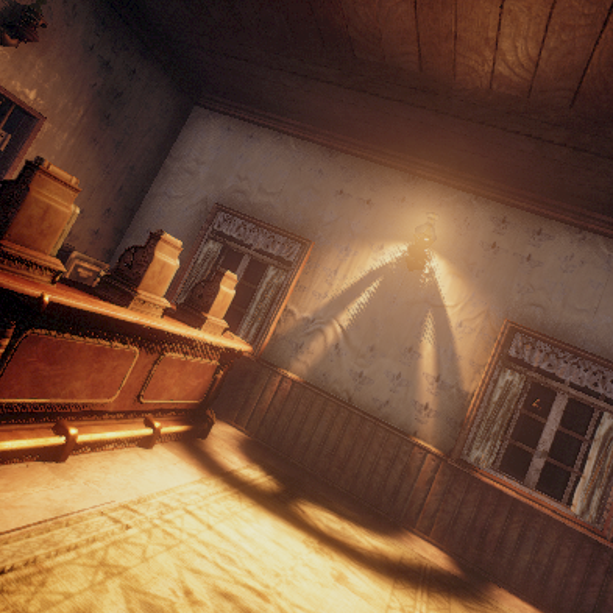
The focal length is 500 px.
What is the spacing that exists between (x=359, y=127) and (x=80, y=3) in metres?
3.40

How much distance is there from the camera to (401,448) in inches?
223

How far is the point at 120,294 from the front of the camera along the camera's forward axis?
11.8 feet

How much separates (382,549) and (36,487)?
288 cm

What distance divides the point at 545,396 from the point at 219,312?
180 inches

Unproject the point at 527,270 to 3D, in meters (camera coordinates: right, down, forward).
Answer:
(2.50, -0.44, 5.65)

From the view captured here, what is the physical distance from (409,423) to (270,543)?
263 centimetres

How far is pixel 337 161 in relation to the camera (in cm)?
650

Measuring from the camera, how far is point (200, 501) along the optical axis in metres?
3.60

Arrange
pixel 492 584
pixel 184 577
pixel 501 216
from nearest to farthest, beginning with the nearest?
pixel 184 577 → pixel 492 584 → pixel 501 216

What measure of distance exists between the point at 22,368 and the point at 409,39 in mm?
3727

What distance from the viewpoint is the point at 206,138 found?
711 cm

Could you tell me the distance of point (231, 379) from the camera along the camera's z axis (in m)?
6.32

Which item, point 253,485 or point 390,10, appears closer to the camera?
point 390,10

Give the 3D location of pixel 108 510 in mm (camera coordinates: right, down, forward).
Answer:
(-1104, 1112, 2923)

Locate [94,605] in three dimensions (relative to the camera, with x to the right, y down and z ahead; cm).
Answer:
(-84, 117, 213)

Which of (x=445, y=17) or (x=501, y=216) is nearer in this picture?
(x=445, y=17)

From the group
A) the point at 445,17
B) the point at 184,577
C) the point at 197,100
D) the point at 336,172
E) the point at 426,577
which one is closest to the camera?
the point at 184,577

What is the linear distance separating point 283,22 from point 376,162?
90.6 inches

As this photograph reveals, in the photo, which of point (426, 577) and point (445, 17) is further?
point (426, 577)

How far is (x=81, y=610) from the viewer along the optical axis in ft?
6.79

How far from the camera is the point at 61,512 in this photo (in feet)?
8.83

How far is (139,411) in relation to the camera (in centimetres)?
408
